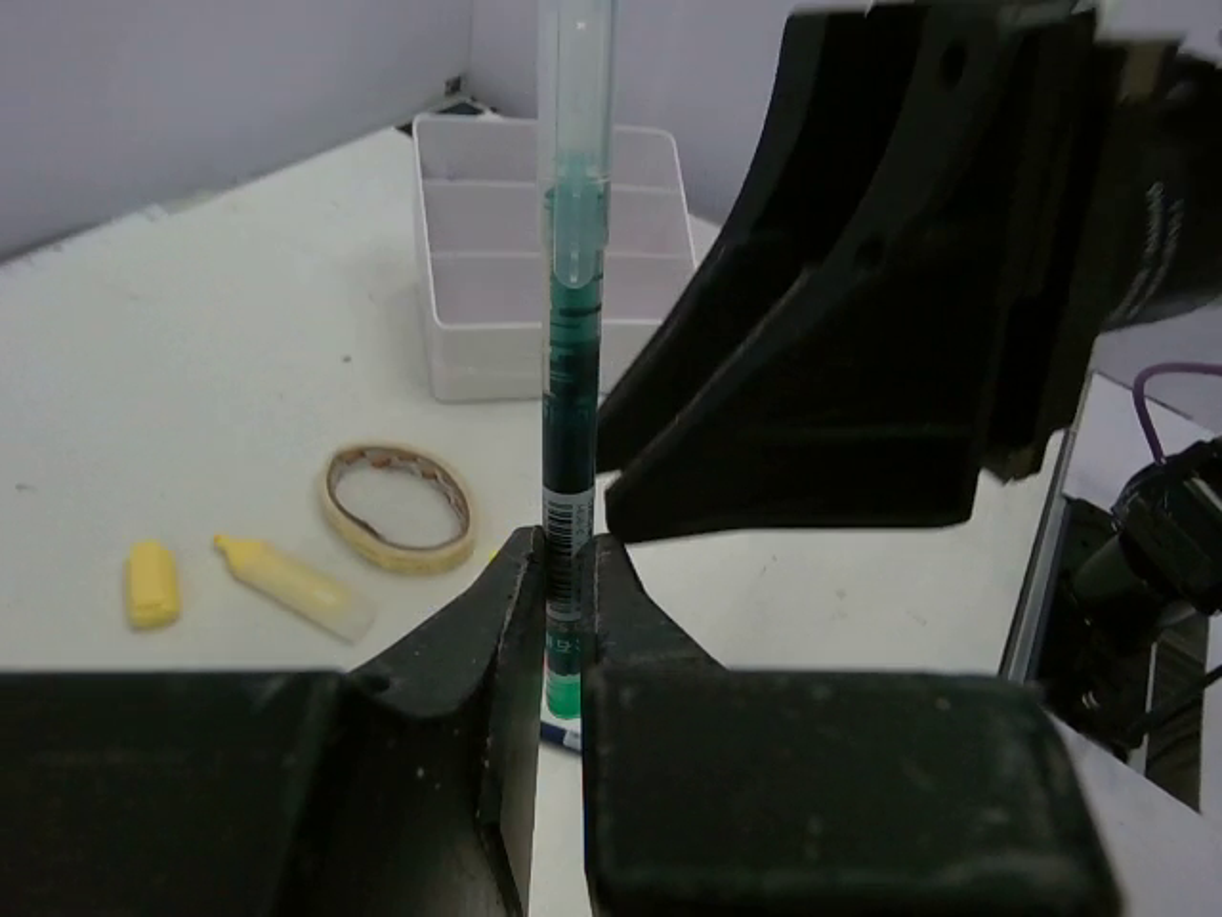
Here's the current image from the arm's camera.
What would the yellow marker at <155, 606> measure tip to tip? 4.7 centimeters
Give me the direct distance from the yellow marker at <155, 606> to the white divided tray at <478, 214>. 32.2 centimeters
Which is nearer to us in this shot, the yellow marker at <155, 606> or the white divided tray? The yellow marker
